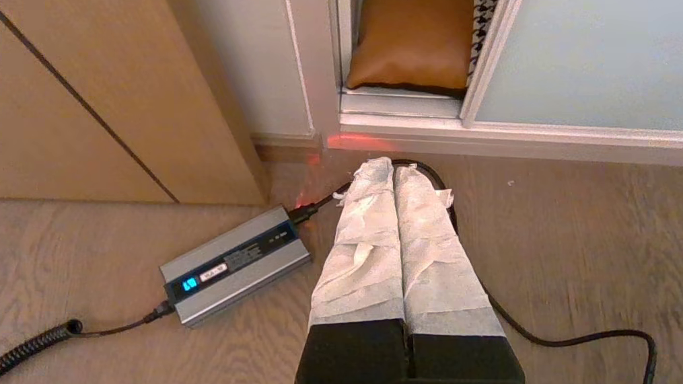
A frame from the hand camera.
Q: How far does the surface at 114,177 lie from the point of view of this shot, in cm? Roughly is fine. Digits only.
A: 70
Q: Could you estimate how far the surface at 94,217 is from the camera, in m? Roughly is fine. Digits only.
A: 0.81
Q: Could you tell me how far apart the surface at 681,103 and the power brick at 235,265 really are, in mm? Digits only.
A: 752
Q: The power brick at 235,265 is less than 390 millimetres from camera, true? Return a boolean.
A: false
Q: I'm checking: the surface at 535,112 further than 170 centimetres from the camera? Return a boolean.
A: false
